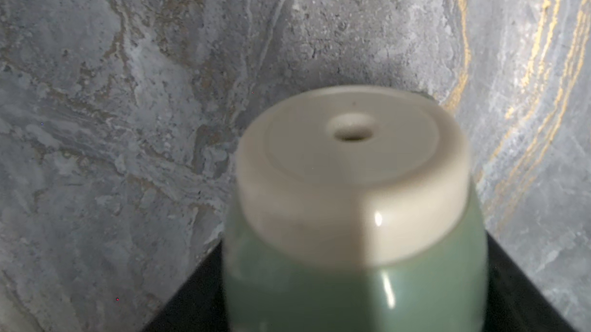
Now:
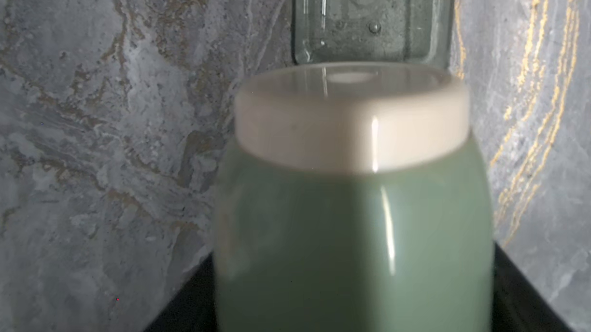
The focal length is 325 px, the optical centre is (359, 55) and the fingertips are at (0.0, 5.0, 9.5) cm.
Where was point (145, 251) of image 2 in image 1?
[168, 227]
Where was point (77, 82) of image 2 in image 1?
[84, 78]
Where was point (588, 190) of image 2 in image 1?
[581, 182]
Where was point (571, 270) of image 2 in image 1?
[559, 248]
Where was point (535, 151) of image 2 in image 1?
[533, 147]
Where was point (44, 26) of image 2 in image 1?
[41, 25]
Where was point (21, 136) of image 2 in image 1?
[37, 128]
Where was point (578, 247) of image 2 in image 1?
[567, 229]
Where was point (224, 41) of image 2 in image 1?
[225, 41]
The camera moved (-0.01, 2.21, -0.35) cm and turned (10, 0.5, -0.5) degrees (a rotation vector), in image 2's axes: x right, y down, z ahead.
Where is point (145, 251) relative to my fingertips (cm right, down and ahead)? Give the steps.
Same point in image 1: (168, 227)
Lens distortion: small
Without the rotation = (168, 227) rotated by (-10, -0.5, 0.5) degrees = (139, 307)
Shift in y = 307 - 251 = 56 px
Pixels from centre = 307 - 55 = 252 px
Depth = (focal length * move down - pixels from centre * move ahead) / shift = (325 * 2.21 - 252 * (-0.35)) / 56 = (718.25 - (-88.2)) / 56 = 806.45 / 56 = 14.4 cm
Right of the camera ≈ -9.5 cm
Down from the camera ≈ 8.2 cm
From the fingertips = (right, down, depth) - fingertips = (-9.5, 8.2, 14.4) - (0.0, 5.0, 9.5) = (-9.5, 3.2, 4.9) cm
Between the fingers? no
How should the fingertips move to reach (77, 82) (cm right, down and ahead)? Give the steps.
Same point in image 1: (84, 78)
Lens distortion: small
Without the rotation = (84, 78) rotated by (-10, -0.5, 0.5) degrees = (71, 134)
Shift in y = 134 - 82 = 52 px
Pixels from centre = 134 - 55 = 79 px
Depth = (focal length * move down - pixels from centre * move ahead) / shift = (325 * 2.21 - 79 * (-0.35)) / 52 = (718.25 - (-27.65)) / 52 = 745.9 / 52 = 14.3 cm
Right of the camera = (x - centre x) * depth / focal length = (77 - 359) * 14.3 / 325 = -12.4 cm
Down from the camera = (y - centre y) * depth / focal length = (82 - 55) * 14.3 / 325 = 1.2 cm
From the fingertips = (right, down, depth) - fingertips = (-12.4, 1.2, 14.3) - (0.0, 5.0, 9.5) = (-12.4, -3.8, 4.8) cm
Between the fingers? no
